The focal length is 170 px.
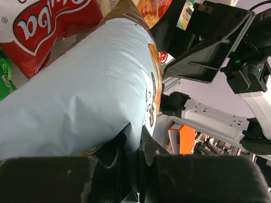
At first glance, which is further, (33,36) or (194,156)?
(33,36)

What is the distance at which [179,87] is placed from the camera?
36.23 inches

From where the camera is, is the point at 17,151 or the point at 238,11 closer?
the point at 17,151

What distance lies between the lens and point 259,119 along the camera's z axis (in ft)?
1.405

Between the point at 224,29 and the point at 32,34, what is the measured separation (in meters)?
0.237

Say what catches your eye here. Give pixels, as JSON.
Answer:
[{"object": "light-blue film", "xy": [85, 93]}]

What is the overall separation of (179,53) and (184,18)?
0.359m

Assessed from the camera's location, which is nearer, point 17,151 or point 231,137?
point 17,151

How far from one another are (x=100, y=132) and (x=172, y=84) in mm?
764

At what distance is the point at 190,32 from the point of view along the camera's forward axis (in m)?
0.267

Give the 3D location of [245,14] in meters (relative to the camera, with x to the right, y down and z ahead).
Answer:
(0.131, -0.105, 0.196)

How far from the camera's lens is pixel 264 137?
47.0 cm

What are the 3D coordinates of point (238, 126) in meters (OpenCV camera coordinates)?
(0.326, 0.076, 0.526)

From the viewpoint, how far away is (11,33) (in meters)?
0.177

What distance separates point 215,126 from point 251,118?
107mm

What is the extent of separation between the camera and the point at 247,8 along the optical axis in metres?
0.612

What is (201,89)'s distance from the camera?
852 millimetres

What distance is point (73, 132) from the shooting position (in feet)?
0.281
